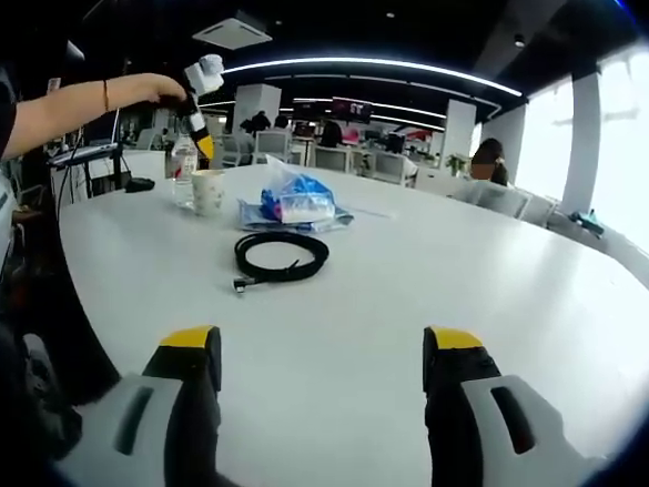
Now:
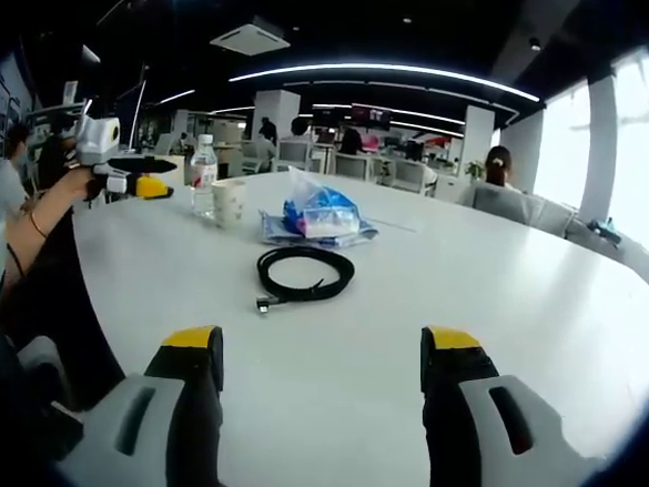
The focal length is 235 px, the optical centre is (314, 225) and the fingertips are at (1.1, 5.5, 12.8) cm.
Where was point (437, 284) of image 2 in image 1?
[416, 268]
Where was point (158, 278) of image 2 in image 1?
[140, 266]
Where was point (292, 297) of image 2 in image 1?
[268, 278]
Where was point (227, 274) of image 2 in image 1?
[206, 259]
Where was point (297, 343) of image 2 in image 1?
[274, 321]
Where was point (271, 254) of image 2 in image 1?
[248, 239]
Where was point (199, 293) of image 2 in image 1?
[179, 277]
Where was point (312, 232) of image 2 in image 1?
[288, 218]
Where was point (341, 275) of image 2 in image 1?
[316, 257]
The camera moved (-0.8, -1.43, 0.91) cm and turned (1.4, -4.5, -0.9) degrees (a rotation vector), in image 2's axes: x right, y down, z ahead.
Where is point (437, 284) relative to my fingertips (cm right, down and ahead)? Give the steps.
Match in image 1: (416, 268)
Lens distortion: too large to triangulate
Depth ≈ 31.7 cm
Right of the camera ≈ 18.9 cm
Down from the camera ≈ 9.0 cm
Offset = (right, down, depth) − fingertips = (18.9, 9.0, 31.7) − (1.1, 5.5, 12.8) = (17.8, 3.5, 18.9) cm
Between the fingers? no
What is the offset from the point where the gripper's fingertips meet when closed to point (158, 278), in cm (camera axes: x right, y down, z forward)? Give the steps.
Match in image 1: (140, 266)
Lens distortion: too large to triangulate
Depth ≈ 25.6 cm
Right of the camera ≈ -20.8 cm
Down from the camera ≈ 7.1 cm
Offset = (right, down, depth) − fingertips = (-20.8, 7.1, 25.6) − (1.1, 5.5, 12.8) = (-21.9, 1.6, 12.8) cm
Between the fingers? no
